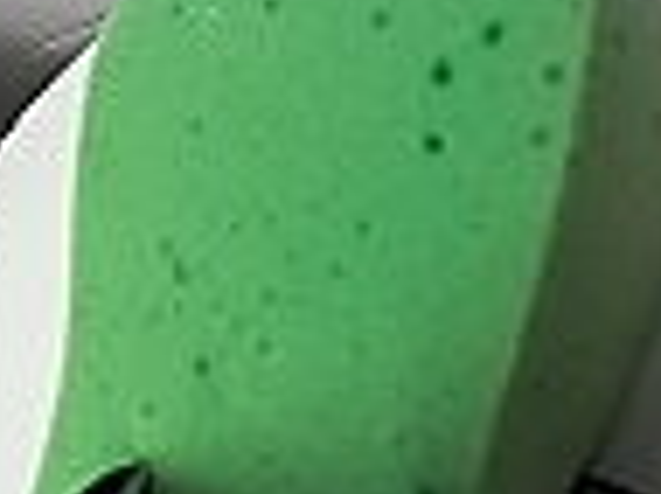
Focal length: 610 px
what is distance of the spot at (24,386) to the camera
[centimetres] 25.0 centimetres
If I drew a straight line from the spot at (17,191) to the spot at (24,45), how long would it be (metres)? 0.186 metres
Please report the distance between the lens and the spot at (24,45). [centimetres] 40.2 centimetres
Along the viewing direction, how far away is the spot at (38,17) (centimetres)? 36.2 centimetres
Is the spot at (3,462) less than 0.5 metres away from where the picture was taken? yes
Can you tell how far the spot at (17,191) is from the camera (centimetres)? 27.5 centimetres
